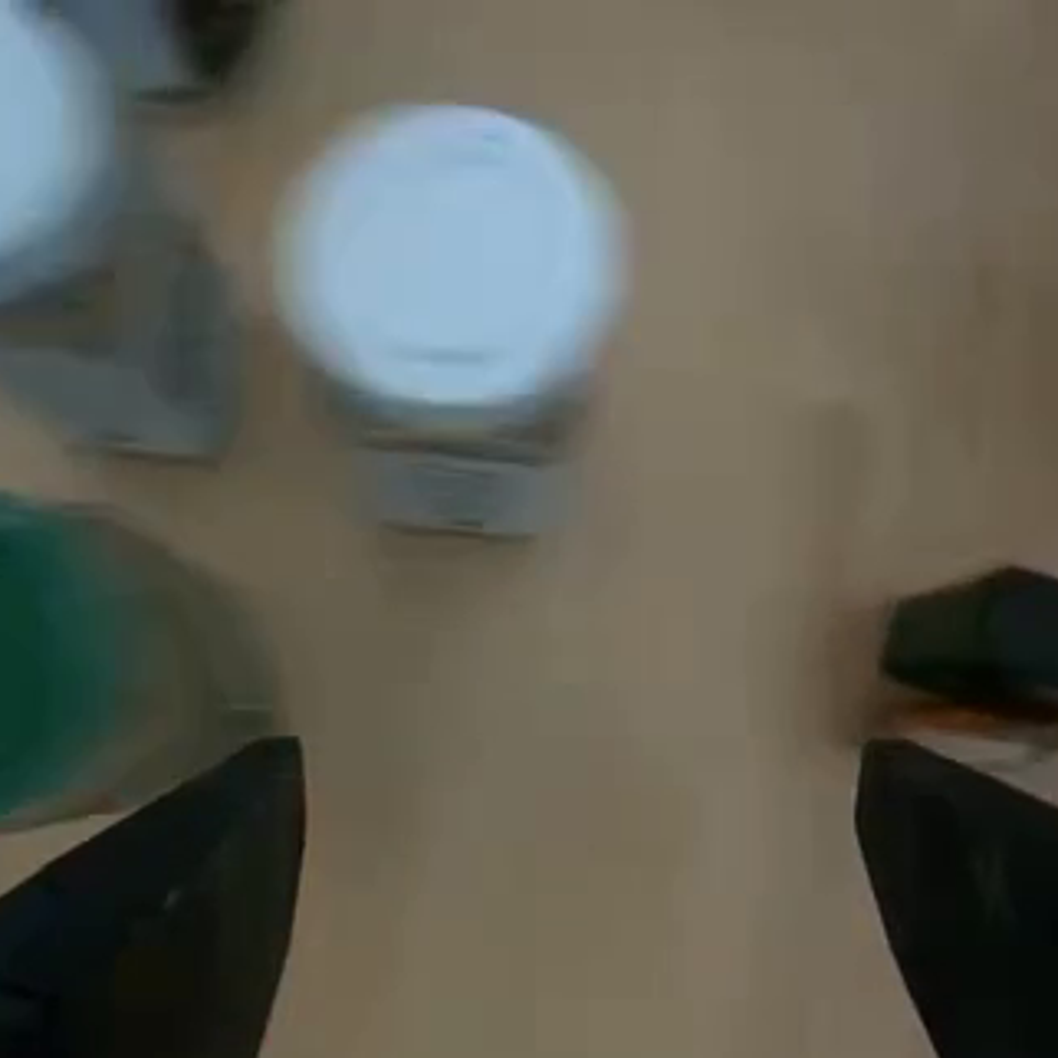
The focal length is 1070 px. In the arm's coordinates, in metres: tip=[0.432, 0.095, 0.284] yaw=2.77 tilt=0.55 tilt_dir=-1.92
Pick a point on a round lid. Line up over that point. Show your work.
Round lid: pixel (451, 244)
Going straight down, the gripper lands at: (545, 801)
Error right in the picture ≈ -0.016 m
Error up in the picture ≈ 0.073 m
Picture right, in the arm's axes = (cos(yaw), sin(yaw)) = (cos(2.77), sin(2.77)) = (-0.932, 0.363)
Picture up, in the arm's axes = (-sin(yaw), cos(yaw)) = (-0.363, -0.932)
Move = error right × picture right + error up × picture up = -0.016 × (-0.932, 0.363) + 0.073 × (-0.363, -0.932) = (-0.012, -0.074) m
Goal = tip + move = (0.432, 0.095) + (-0.012, -0.074) = (0.420, 0.021) m
Distance to move = √((-0.012)² + (-0.074)²) = 0.075 m
Lined up before moving (within 0.02 m)? 0.075 ≥ 0.02, so no
